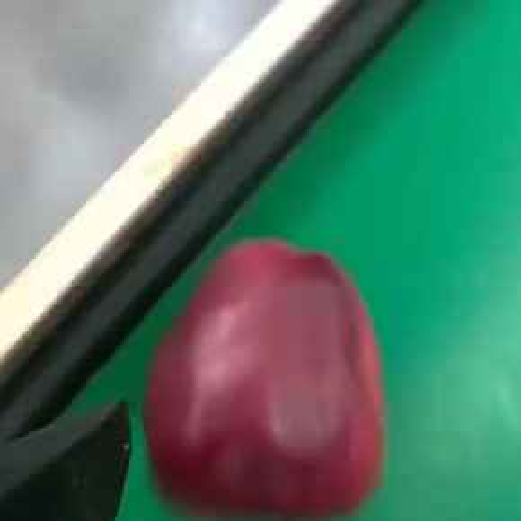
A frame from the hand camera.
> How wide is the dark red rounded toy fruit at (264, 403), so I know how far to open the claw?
Just about 59 mm.
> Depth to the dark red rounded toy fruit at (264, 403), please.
Estimated at 128 mm.
